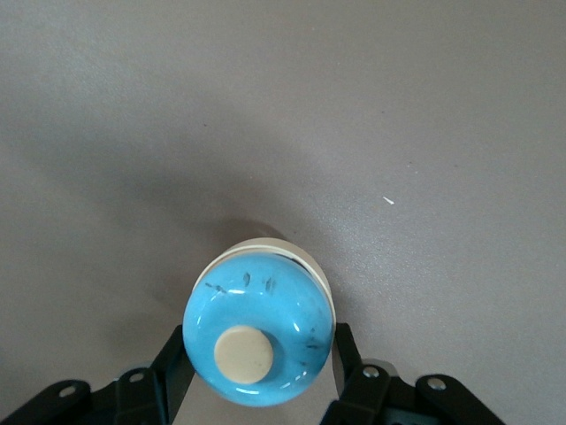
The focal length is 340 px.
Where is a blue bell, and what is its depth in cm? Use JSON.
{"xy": [258, 335], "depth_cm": 11.3}
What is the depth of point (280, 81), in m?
0.179
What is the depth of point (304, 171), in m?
0.180
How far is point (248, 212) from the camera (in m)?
0.180
